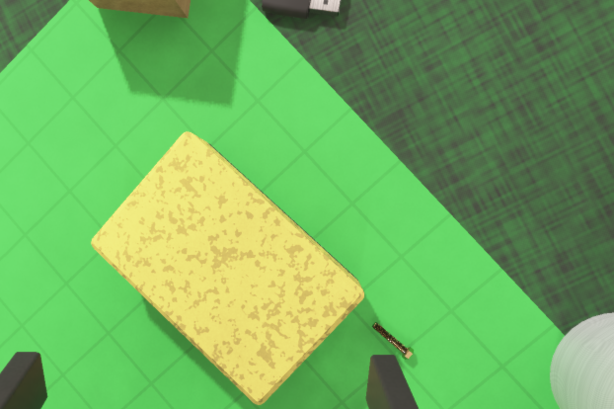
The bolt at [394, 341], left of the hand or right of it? Right.
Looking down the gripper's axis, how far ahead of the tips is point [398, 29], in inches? 4.6 in.
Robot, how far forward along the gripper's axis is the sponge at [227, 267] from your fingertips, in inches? 2.5 in.
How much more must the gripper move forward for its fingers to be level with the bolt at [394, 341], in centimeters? 7.1 cm.
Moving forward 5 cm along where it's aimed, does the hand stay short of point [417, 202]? Yep.
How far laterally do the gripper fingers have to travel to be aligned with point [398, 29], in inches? 2.7 in right.
